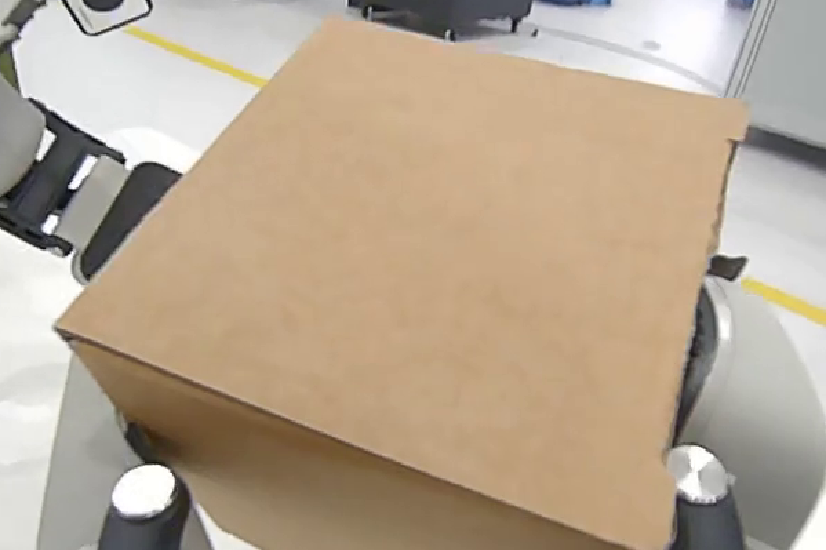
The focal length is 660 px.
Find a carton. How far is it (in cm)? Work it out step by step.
Pixel: (414, 276)
Opposite edges: (104, 270), (678, 393)
Size in the image = √((678 - 104)² + (393 - 270)²) = 587 px
True size ≈ 7.5 cm
Distance from the camera = focal length · true size / size in the image = 660 · 7.5 / 587 = 8.4 cm
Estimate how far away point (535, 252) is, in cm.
8.9
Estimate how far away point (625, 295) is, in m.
0.085
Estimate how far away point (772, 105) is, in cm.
280.8
